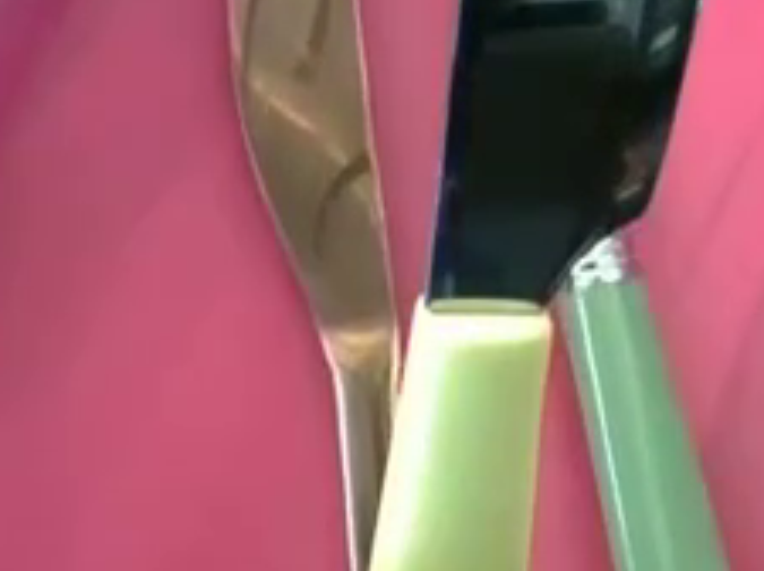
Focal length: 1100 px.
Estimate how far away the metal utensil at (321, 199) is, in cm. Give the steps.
Real span ≈ 1.7 cm
Edge pixels: (268, 206), (383, 193)
Span in pixels = √((383 − 268)² + (206 − 193)²) = 116 px
Depth = focal length × real span / span in pixels = 1100 × 1.7 / 116 = 16.1 cm
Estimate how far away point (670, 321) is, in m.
0.168
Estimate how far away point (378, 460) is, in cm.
16.7
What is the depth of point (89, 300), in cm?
17.1
